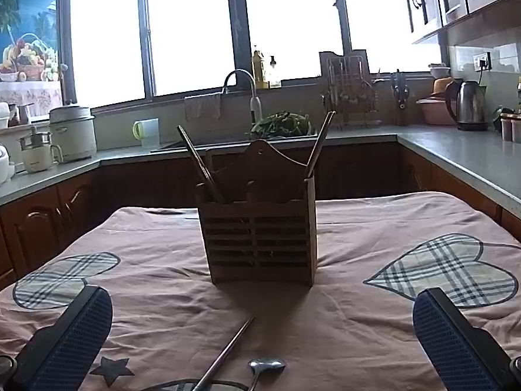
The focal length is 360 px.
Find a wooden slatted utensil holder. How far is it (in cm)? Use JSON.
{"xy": [257, 237], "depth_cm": 45.7}
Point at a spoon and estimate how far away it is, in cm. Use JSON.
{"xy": [274, 365], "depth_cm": 29.9}
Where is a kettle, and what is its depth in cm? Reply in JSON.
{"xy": [470, 93], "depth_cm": 137.5}
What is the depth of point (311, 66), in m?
2.161
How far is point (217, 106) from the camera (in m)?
2.087
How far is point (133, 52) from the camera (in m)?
2.315
